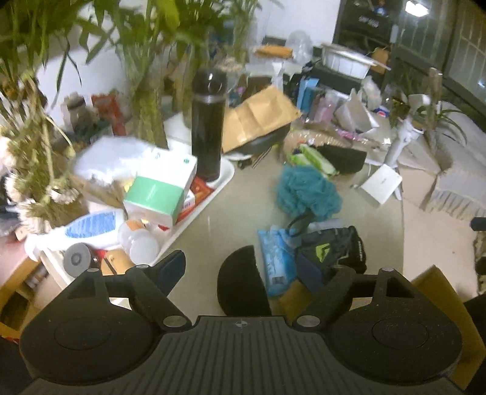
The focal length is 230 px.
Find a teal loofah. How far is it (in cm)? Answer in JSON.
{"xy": [307, 194], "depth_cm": 38.8}
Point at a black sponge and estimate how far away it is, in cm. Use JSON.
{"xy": [239, 279], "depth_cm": 31.0}
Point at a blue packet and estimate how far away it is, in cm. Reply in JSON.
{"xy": [275, 258], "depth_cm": 37.2}
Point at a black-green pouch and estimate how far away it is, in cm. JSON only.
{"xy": [330, 252], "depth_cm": 33.0}
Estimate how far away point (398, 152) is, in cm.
53.9
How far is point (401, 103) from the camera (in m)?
1.17
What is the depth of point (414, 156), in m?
1.12
